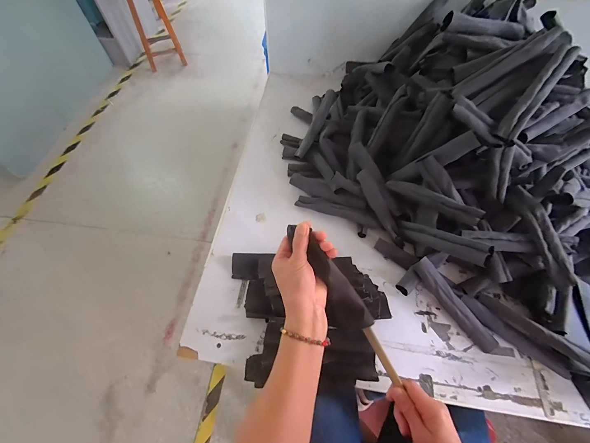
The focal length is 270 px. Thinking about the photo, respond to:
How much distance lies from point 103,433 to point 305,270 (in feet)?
4.12

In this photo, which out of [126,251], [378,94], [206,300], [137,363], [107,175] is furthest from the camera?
[107,175]

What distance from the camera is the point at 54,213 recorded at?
156.9cm

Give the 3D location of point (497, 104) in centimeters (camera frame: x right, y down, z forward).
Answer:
(37.9, -21.7, 50.6)

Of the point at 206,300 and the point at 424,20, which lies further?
the point at 424,20

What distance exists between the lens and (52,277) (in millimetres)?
1398

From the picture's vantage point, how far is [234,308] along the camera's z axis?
52.2 centimetres

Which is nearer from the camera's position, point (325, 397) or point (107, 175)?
point (325, 397)

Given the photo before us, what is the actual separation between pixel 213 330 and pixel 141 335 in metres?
0.95

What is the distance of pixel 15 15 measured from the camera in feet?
5.35

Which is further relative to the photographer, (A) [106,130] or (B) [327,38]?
(A) [106,130]

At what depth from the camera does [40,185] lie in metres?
1.71

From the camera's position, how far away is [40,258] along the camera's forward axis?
145.4 cm

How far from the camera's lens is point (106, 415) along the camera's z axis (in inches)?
42.27

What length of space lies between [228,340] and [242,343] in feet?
0.08

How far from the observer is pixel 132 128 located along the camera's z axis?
173.8 centimetres

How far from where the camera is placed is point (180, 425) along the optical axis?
1.07 meters

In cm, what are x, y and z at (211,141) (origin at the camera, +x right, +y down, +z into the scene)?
(-56.6, -54.3, 183.5)

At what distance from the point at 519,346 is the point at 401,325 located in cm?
19.8

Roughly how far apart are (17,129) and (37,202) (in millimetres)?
470

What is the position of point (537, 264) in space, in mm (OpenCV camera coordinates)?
(435, 77, 484)

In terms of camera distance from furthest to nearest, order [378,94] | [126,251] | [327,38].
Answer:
[126,251] → [327,38] → [378,94]

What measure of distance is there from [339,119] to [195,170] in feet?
4.22
